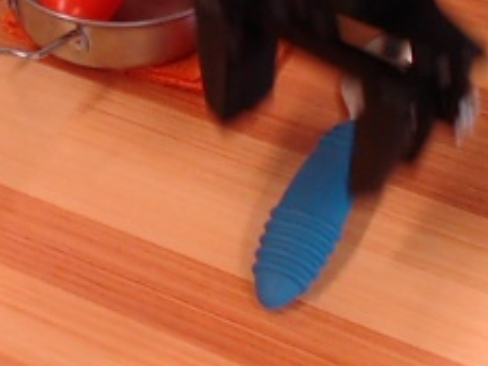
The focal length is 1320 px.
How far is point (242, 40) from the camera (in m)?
0.42
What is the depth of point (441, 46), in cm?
37.1
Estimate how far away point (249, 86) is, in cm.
44.4
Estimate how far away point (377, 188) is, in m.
0.41
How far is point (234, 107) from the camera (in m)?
0.44
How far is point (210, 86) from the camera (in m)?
0.43
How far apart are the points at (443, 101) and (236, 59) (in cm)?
7.3
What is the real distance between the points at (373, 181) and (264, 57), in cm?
6.2
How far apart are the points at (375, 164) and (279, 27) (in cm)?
5.2
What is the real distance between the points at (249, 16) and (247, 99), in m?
0.04
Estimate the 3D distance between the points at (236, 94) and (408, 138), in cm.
6.9
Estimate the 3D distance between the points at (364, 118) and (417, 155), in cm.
3.6
